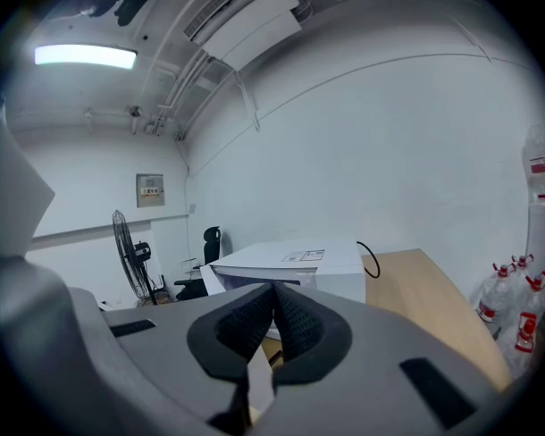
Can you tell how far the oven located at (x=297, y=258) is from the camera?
12.5 inches
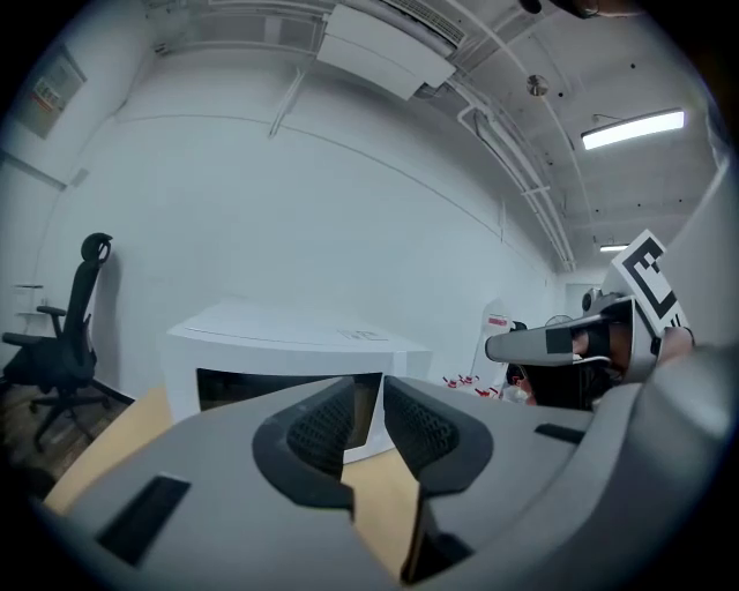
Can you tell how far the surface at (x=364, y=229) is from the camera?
47.3 inches
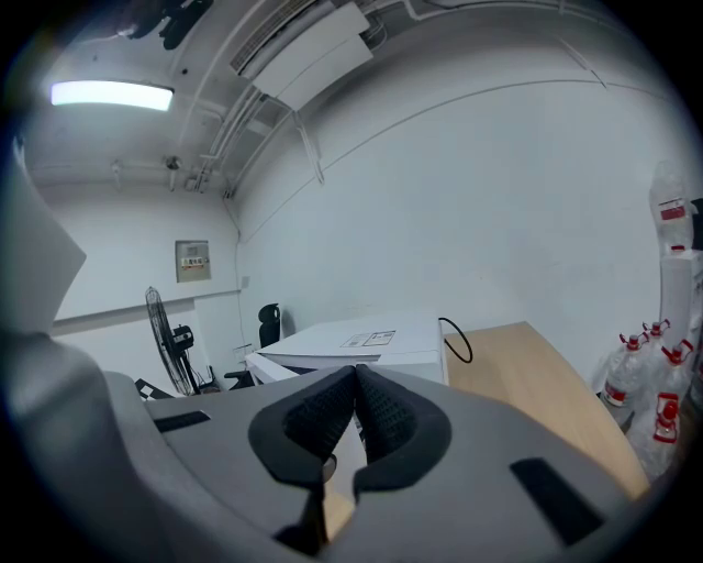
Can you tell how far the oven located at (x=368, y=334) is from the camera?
13.9 inches
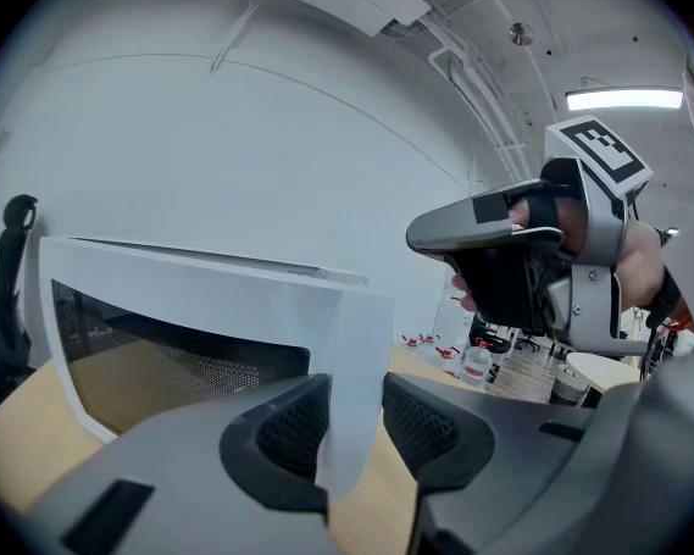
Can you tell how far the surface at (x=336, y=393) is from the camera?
3.2 inches
